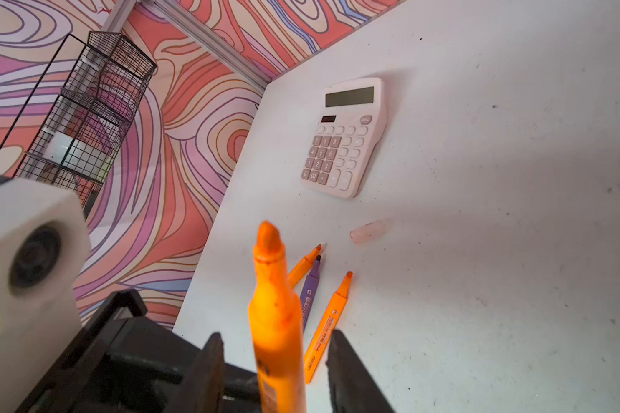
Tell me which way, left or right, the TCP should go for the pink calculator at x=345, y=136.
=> right
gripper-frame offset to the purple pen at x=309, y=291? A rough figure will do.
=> right: 5 centimeters, down: 17 centimeters, forward: 18 centimeters
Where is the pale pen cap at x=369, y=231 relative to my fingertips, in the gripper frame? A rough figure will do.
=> right: 11 centimeters, down: 9 centimeters, forward: 19 centimeters
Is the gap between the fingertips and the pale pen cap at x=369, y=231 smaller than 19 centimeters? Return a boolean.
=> false
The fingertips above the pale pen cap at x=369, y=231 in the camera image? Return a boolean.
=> false
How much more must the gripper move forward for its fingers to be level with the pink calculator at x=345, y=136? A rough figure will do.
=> approximately 30 centimeters
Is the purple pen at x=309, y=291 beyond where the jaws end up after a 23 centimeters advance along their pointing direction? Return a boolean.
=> false
